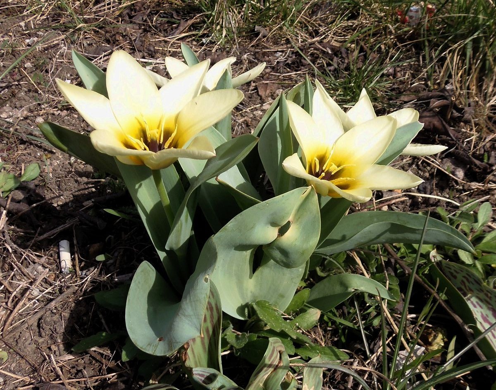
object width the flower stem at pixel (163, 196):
0.5 centimeters
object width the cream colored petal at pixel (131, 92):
2.8 centimeters
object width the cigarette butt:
0.8 centimeters
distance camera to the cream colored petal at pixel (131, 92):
38.8 centimeters
